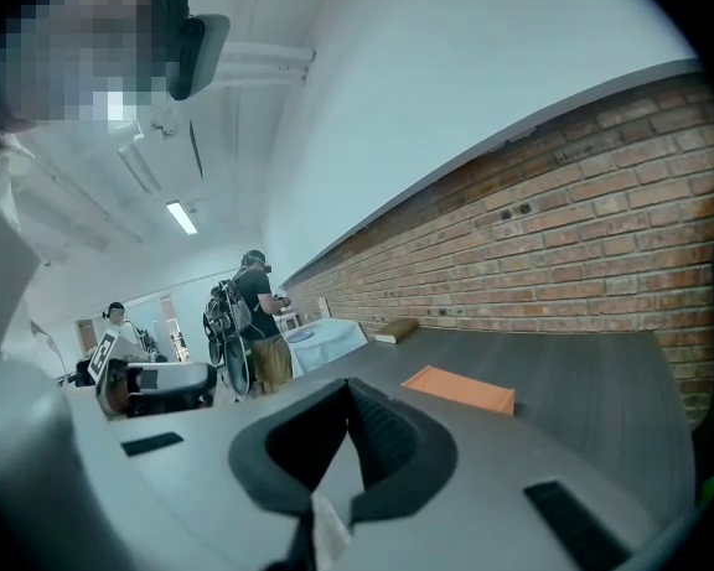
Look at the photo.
Tell me which of the spot at pixel (176,260) and the spot at pixel (379,243) is more distant from the lens.
The more distant is the spot at pixel (176,260).
Does the spot at pixel (401,284) lie farther from the camera than the spot at pixel (226,156)?
No.
the camera and the spot at pixel (258,326) more than 6 ft apart?
No.
